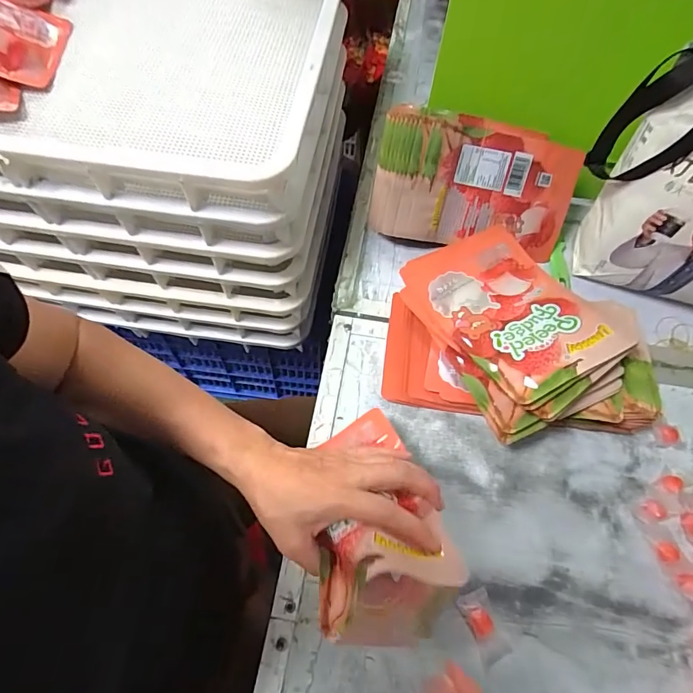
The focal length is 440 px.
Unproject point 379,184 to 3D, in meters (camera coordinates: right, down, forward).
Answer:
(0.047, -0.230, 0.630)

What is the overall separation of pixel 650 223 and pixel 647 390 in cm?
20.2

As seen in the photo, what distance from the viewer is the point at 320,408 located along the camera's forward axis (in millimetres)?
535

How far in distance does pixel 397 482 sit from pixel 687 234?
463 millimetres

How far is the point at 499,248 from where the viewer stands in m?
0.586

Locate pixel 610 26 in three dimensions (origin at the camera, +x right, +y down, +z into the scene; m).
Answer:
(0.422, -0.511, 0.704)

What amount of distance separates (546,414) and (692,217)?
0.292 meters

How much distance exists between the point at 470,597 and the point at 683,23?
0.879 m

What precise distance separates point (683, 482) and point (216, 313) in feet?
2.181

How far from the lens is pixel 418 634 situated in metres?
0.336

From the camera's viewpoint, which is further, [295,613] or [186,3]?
[186,3]

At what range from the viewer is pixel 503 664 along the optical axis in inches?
16.38

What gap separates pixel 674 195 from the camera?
19.88 inches

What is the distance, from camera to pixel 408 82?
33.72 inches

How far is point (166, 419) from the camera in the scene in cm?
37.7

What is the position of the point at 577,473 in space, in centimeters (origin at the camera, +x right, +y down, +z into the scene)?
(26.7, 14.7, 51.1)

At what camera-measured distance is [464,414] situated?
540mm

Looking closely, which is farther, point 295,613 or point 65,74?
point 65,74

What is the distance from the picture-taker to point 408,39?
918 mm

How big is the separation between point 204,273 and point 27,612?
1.359 feet

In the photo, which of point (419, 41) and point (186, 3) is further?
point (419, 41)

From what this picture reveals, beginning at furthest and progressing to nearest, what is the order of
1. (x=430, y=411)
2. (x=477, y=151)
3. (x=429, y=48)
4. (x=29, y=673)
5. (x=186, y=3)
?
1. (x=429, y=48)
2. (x=186, y=3)
3. (x=477, y=151)
4. (x=430, y=411)
5. (x=29, y=673)

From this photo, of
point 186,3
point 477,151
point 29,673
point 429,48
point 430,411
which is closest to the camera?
point 29,673
